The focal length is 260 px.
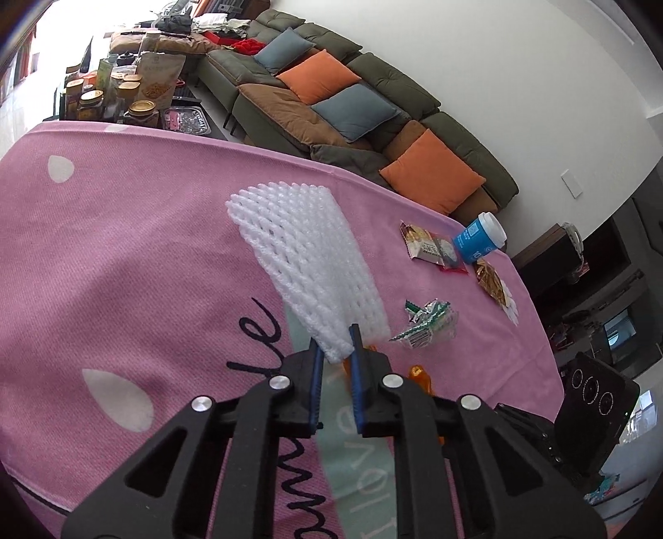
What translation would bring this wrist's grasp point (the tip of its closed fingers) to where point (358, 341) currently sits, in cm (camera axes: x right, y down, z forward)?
(0.9, -0.5, -3.2)

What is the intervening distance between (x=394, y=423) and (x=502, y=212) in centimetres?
169.0

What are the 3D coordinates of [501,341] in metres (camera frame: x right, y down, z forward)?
(0.230, 0.103, 0.290)

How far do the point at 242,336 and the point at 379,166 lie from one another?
129.1 centimetres

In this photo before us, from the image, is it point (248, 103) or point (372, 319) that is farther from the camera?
point (248, 103)

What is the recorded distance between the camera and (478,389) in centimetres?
20.5

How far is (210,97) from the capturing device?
53.96 inches

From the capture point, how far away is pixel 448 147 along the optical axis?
1.213 meters

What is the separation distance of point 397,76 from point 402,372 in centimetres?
173.5

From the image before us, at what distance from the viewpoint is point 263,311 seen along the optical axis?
134 millimetres

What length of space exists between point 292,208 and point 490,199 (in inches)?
53.06

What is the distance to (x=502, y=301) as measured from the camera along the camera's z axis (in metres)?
0.352

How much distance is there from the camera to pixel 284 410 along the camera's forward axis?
0.066 meters

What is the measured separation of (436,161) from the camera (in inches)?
44.92

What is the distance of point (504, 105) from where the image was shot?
1.073 metres

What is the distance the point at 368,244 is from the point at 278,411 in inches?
6.88

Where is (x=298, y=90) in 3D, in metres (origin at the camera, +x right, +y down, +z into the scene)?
(-0.230, -1.122, 1.321)

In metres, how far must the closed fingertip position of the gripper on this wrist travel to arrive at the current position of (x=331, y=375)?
0.027

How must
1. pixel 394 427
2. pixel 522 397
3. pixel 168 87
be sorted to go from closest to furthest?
pixel 394 427
pixel 522 397
pixel 168 87

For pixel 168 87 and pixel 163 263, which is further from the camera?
pixel 168 87

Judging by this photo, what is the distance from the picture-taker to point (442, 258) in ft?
0.957

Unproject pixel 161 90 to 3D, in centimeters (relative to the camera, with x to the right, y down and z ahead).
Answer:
(-56.9, -58.0, 53.4)

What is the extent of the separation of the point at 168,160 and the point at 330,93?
5.030 feet

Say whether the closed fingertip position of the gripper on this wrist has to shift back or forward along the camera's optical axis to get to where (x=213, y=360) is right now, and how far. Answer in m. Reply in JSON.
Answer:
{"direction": "back", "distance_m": 0.027}

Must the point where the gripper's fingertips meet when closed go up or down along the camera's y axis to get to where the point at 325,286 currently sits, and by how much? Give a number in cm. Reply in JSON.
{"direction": "up", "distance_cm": 2.7}

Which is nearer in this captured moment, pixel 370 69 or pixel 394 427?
pixel 394 427

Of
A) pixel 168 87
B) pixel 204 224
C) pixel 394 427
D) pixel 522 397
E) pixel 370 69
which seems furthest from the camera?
pixel 370 69
